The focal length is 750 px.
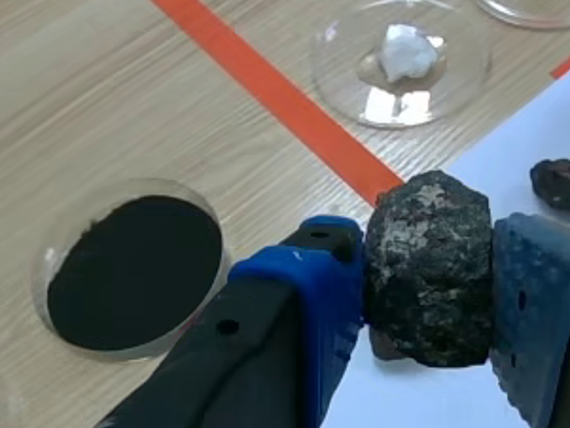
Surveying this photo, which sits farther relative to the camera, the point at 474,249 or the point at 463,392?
the point at 463,392

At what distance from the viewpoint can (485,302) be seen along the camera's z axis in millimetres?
127

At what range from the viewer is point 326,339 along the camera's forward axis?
0.117 meters

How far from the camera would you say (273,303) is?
4.22 inches

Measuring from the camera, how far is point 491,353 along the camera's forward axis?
5.10 inches

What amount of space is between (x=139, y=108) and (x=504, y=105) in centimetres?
18.6

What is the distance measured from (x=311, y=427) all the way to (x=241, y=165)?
25.5 cm

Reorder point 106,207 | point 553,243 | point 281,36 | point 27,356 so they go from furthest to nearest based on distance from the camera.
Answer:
point 281,36 → point 106,207 → point 27,356 → point 553,243

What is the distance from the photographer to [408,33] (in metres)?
0.376

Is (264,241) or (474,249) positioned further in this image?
(264,241)

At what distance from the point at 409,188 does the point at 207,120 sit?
264 mm

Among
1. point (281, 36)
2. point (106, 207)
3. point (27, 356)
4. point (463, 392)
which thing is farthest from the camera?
point (281, 36)

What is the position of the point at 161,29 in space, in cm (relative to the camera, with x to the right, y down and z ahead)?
(-6.7, -10.2, 42.9)

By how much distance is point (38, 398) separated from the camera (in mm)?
318

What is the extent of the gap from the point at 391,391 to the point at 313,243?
0.584 feet

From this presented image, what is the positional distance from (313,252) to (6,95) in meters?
0.344

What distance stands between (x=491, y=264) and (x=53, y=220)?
28.1cm

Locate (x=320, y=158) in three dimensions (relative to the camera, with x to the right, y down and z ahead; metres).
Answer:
(0.018, -0.026, 0.359)

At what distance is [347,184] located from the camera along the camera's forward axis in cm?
34.8

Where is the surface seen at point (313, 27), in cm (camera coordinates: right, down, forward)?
(1.6, -10.0, 40.9)

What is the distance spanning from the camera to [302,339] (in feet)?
0.373

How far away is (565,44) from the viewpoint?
37.0 cm

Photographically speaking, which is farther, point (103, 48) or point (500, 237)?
point (103, 48)
